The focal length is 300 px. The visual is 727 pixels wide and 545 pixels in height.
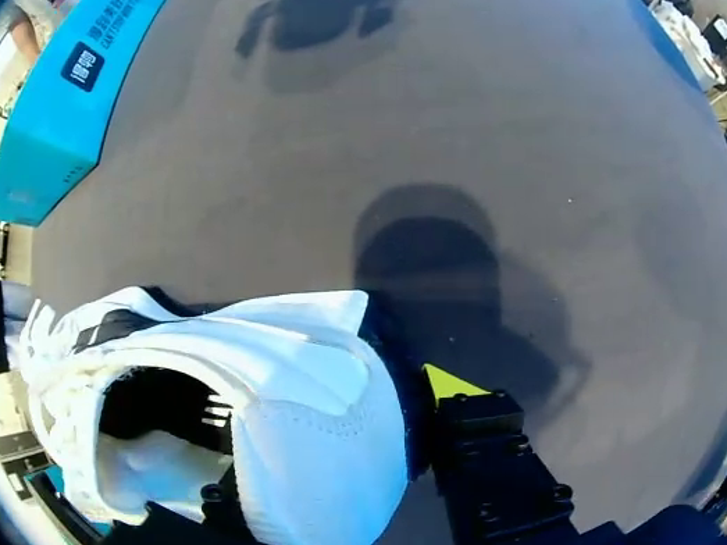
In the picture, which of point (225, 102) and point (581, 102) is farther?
point (225, 102)

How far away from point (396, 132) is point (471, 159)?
4.3 centimetres

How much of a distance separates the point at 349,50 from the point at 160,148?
164 millimetres

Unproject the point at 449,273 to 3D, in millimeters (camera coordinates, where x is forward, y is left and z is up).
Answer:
(137, -41, -1)

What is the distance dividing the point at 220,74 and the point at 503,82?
207 millimetres

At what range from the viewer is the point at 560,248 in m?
0.126

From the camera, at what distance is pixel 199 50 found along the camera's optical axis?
0.183 meters

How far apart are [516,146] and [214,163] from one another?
0.603 ft

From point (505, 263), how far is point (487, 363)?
1.99 inches

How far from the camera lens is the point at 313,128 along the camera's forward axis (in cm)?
15.4

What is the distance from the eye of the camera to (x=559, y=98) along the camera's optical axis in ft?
0.414

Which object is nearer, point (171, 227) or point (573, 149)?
point (573, 149)

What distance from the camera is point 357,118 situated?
14.9 centimetres

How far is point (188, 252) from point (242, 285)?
0.165 feet

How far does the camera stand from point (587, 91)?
0.399 ft

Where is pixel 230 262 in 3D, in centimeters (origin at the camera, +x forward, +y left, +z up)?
(15.9, 7.8, 0.5)

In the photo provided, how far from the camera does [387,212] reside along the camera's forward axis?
0.144 metres

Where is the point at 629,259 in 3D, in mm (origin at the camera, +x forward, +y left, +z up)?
(116, -150, 5)

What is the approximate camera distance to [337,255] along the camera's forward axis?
0.148 m

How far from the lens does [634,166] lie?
0.115 m

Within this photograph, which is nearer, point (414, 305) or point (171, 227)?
point (414, 305)
